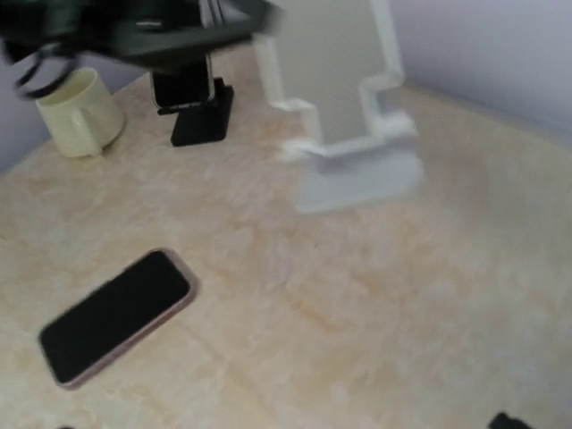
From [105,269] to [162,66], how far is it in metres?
0.265

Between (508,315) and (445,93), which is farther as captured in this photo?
(445,93)

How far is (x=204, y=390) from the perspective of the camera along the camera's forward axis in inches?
13.48

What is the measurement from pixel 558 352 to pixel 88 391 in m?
0.381

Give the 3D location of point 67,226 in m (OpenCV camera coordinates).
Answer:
(-0.249, 0.014, 0.501)

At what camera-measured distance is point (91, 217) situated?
1.651 feet

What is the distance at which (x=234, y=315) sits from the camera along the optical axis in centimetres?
38.4

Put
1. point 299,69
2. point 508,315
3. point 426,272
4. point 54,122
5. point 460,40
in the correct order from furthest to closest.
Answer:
point 54,122
point 460,40
point 426,272
point 508,315
point 299,69

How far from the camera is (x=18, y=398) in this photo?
0.363 meters

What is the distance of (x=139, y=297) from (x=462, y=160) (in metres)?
0.350

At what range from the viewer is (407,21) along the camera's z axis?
54.1cm

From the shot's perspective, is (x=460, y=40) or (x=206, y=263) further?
(x=460, y=40)

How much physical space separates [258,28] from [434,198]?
0.893ft

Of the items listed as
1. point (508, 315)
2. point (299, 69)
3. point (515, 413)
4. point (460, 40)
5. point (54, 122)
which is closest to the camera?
point (299, 69)

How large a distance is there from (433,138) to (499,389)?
283 mm

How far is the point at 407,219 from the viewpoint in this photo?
41.9 cm

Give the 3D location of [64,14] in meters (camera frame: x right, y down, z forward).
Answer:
(-0.112, -0.103, 0.211)

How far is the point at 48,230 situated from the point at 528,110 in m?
0.587

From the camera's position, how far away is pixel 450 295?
1.173 ft

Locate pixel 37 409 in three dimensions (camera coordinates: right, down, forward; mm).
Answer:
(-214, 171, 353)

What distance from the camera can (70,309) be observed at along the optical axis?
1.333 ft

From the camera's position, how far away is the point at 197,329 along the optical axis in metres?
0.381

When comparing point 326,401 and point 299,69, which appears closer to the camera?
point 299,69
